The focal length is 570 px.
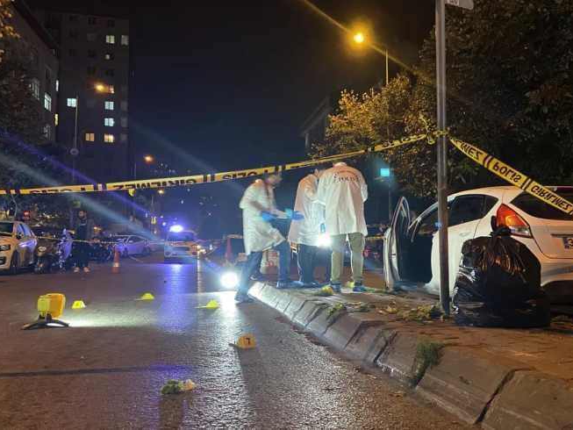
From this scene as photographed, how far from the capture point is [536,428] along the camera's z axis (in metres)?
3.07

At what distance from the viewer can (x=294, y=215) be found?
9538mm

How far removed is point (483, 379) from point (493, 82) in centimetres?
915

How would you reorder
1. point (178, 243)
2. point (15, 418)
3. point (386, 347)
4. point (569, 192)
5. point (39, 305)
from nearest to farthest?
point (15, 418) → point (386, 347) → point (569, 192) → point (39, 305) → point (178, 243)

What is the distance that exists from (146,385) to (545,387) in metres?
2.86

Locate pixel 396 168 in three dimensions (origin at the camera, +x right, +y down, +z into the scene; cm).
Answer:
(332, -139, 1729)

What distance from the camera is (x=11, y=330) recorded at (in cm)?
700

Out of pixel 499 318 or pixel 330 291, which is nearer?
pixel 499 318

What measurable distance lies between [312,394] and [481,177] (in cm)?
1174

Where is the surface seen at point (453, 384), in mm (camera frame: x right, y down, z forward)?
(1159, 1180, 3971)

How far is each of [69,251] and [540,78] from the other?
615 inches

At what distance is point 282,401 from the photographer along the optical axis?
403 cm

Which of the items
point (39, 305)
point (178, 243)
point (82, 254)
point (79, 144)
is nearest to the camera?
point (39, 305)

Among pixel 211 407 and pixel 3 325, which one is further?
pixel 3 325

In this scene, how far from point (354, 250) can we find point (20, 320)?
4.75 m

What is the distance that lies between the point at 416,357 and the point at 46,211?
3517 centimetres

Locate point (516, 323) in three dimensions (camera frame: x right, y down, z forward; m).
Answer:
(2.09, 0.99, 5.19)

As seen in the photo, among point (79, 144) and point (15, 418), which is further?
point (79, 144)

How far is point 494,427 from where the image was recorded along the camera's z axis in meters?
3.36

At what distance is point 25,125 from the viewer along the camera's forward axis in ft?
77.4

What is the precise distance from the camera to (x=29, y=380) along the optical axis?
4.65m

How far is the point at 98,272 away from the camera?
18457 mm

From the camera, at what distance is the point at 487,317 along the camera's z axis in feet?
17.2
